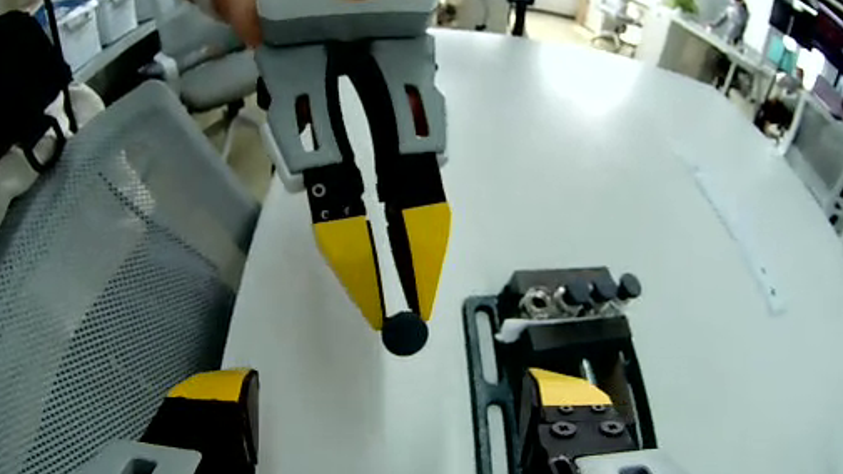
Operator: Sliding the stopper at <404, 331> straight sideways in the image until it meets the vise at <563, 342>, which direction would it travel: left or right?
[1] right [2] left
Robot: 1
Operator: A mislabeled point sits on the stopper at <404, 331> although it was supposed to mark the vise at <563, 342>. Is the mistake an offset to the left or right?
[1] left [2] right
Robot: 1
